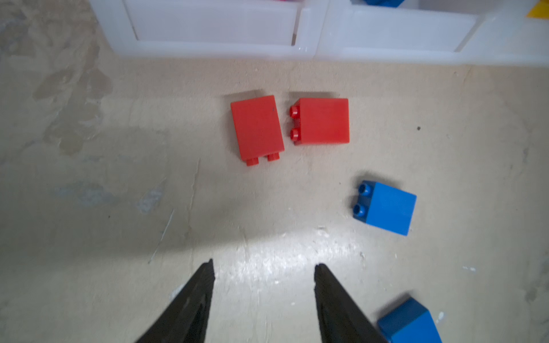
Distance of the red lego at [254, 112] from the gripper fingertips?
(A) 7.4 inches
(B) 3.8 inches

(B) 3.8 inches

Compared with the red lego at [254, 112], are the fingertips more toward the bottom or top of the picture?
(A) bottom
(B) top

(A) bottom

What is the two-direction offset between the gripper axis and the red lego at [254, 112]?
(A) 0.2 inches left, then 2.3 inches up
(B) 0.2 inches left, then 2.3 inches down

(A) 0.2 inches left, then 2.3 inches up

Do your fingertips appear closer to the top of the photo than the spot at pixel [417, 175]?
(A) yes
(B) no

(B) no

